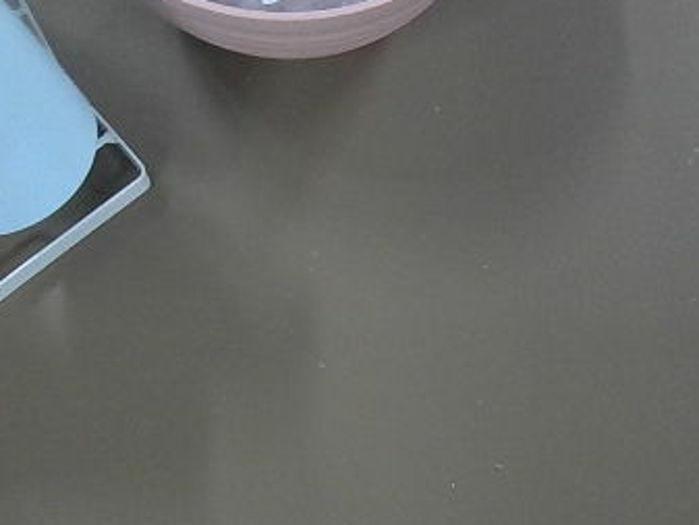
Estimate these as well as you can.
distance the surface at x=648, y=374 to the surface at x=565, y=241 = 7.2 cm.
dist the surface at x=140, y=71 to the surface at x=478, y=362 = 21.1 cm.
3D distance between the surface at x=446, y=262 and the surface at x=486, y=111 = 8.0 cm.
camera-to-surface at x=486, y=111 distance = 47.0 cm.
